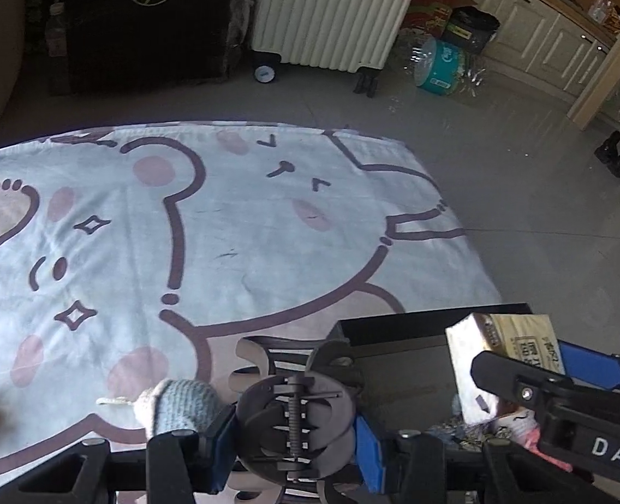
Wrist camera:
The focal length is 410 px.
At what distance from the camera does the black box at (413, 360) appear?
341 mm
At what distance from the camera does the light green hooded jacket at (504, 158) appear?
not in this picture
